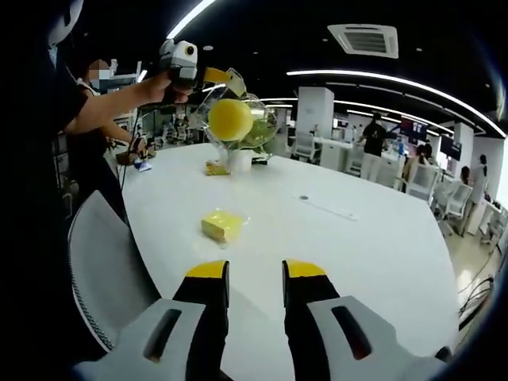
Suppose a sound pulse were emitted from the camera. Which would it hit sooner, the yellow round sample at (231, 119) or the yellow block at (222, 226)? the yellow round sample
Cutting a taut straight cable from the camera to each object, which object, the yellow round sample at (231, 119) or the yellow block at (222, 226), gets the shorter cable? the yellow round sample
